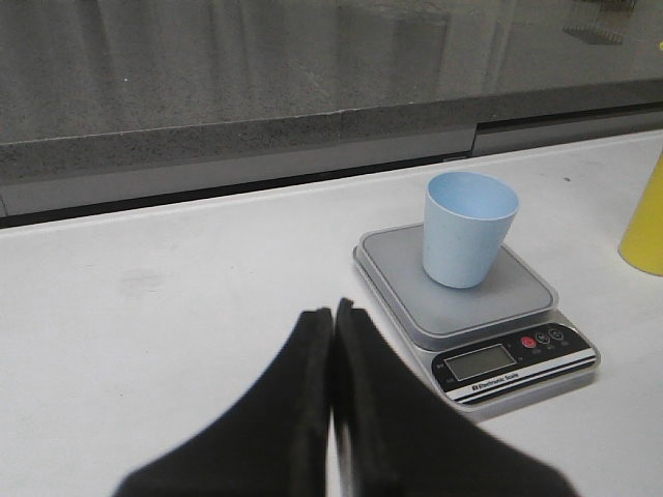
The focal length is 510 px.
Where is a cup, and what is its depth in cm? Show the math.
Pixel: (470, 206)
Edge pixels: (462, 287), (475, 173)
Span in pixels = √((475 − 462)² + (287 − 173)²) = 115 px
Real span ≈ 10.1 cm
Depth = focal length × real span ÷ span in pixels = 510 × 10.1 ÷ 115 = 44.8 cm
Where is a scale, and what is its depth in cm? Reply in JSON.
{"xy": [493, 346], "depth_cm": 41.6}
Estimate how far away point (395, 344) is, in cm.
43.4
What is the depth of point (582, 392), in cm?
40.9
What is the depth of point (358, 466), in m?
0.070
